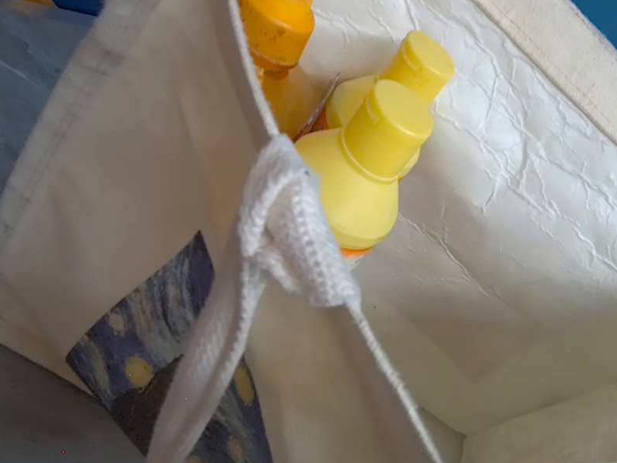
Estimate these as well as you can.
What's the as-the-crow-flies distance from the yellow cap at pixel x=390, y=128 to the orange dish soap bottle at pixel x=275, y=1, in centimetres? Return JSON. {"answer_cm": 7.1}
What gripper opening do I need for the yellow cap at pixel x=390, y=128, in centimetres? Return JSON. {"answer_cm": 2.7}
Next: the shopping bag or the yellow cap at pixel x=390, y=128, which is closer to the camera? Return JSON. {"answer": "yellow cap"}
